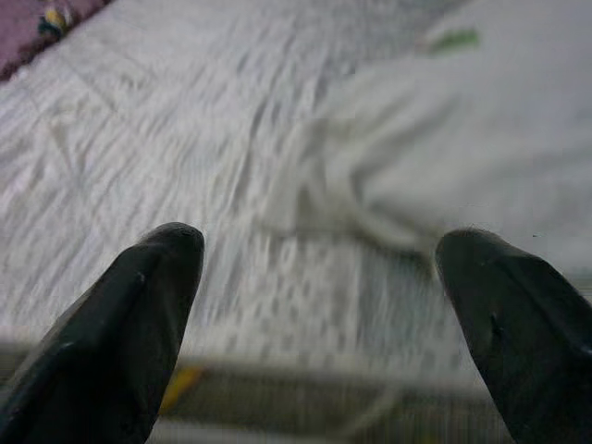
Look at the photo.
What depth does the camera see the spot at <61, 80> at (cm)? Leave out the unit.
71
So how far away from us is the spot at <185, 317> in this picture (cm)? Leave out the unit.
9
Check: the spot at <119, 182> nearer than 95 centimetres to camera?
Yes.
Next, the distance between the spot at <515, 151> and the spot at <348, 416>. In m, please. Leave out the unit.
0.20
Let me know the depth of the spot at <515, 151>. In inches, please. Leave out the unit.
9
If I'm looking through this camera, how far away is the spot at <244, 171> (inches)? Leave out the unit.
17
